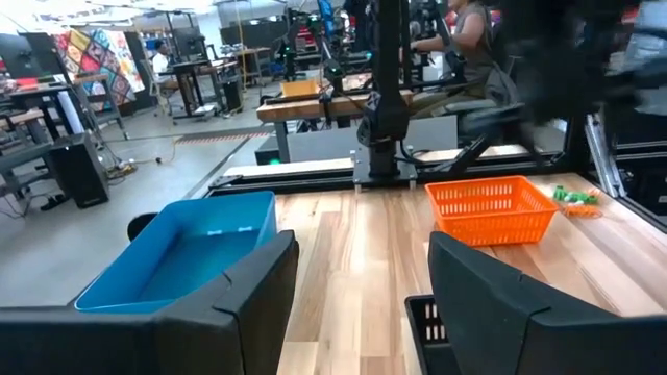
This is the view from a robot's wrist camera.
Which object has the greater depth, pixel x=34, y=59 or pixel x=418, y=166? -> Pixel x=34, y=59
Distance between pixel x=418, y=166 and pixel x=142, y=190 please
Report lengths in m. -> 3.30 m
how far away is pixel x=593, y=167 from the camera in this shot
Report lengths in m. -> 0.61 m
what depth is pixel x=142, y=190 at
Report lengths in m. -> 3.28 m
